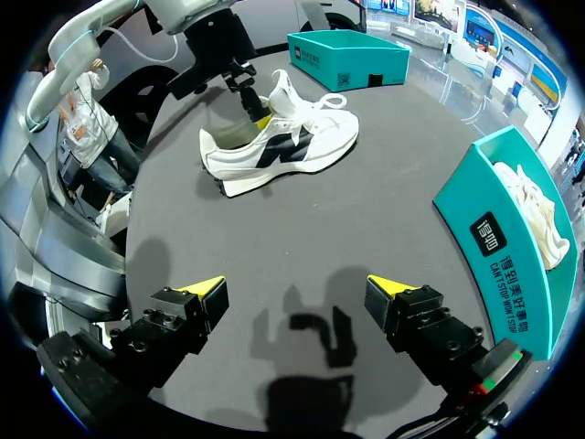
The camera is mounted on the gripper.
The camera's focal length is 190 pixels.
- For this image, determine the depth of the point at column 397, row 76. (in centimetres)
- 46.1 centimeters
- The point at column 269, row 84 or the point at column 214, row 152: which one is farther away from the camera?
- the point at column 269, row 84
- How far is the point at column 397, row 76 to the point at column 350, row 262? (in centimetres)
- 60.8 centimeters
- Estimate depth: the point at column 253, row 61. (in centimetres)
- 74.3 centimeters
